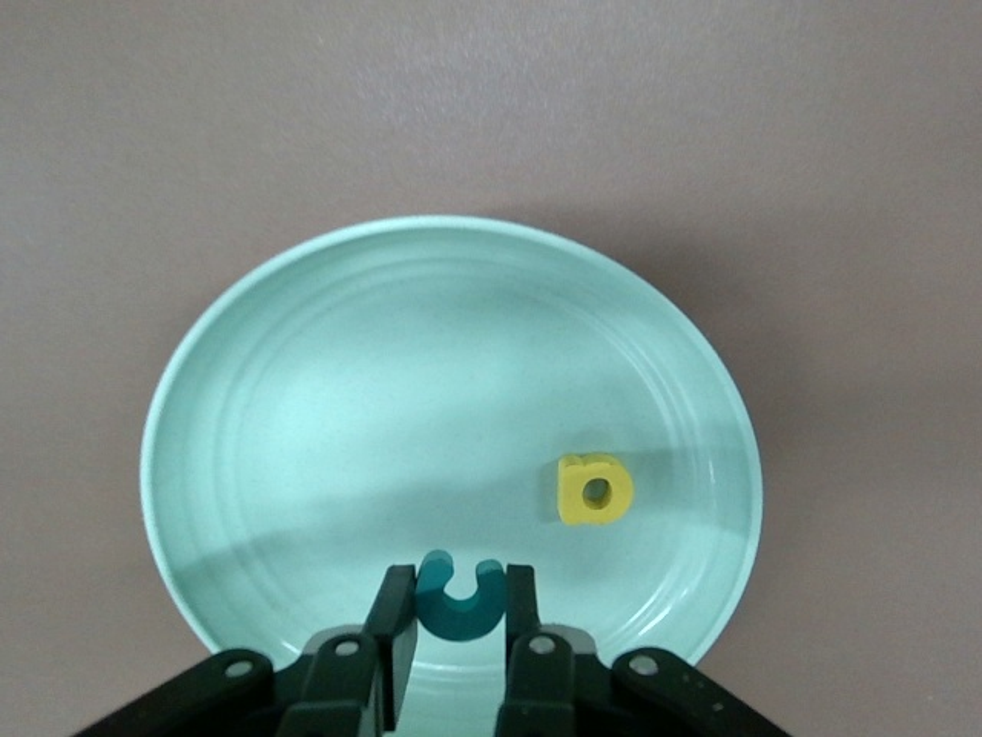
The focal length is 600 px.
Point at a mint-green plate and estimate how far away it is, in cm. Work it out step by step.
Location: (373, 406)
Edges: (144, 443), (752, 436)
Apparent span = sqrt((752 - 144)**2 + (443 - 436)**2) = 608 px
True span ~ 18.7 cm
Distance from the camera = focal length * true span / apparent span = 600 * 18.7 / 608 = 18.5 cm
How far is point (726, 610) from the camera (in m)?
0.196
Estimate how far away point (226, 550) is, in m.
0.211
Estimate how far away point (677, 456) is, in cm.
19.9
